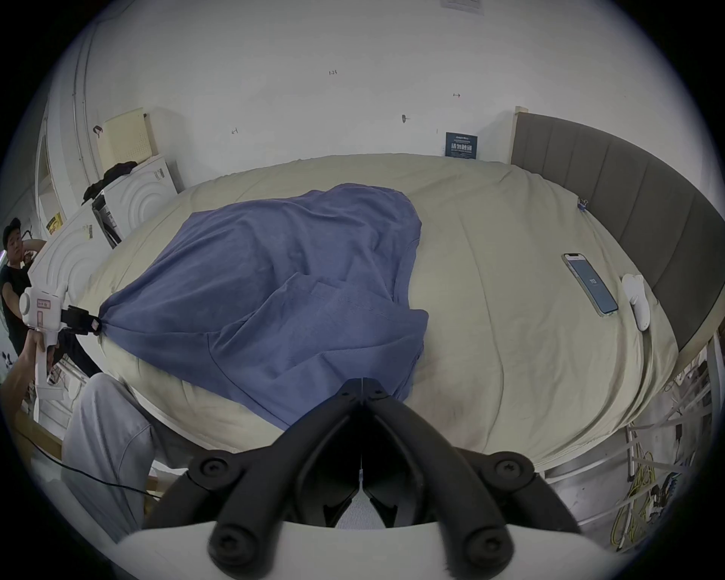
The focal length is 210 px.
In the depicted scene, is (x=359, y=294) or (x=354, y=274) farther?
(x=354, y=274)

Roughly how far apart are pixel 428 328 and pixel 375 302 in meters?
0.066

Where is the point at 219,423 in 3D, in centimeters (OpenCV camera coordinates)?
(-14.5, 13.6, 15.8)

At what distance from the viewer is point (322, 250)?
310 millimetres

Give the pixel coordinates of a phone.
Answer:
[590,284]

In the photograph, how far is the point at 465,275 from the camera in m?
0.274

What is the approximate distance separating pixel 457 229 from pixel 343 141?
961 mm

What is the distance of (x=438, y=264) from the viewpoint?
0.957 feet

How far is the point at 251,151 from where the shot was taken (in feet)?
3.306

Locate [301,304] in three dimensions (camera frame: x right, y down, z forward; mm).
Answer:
(-67, 16, 227)

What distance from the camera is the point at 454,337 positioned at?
0.212 m

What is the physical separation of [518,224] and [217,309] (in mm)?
550

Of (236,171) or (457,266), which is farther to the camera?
(236,171)

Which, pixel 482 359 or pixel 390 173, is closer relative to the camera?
pixel 482 359

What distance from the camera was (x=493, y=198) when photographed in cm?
44.0

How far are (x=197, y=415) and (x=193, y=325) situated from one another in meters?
0.110

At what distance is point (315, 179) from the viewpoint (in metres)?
0.611

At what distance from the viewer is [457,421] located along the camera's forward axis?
0.153m
